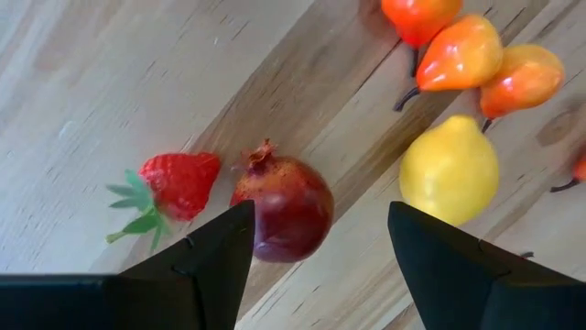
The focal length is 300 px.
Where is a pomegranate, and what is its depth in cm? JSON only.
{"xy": [281, 208], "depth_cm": 11.7}
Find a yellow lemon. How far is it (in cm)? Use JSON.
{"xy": [450, 170], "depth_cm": 13.2}
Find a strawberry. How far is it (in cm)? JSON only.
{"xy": [174, 183], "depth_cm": 12.2}
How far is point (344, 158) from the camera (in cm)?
15.9
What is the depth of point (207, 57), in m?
0.13
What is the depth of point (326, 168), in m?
0.16
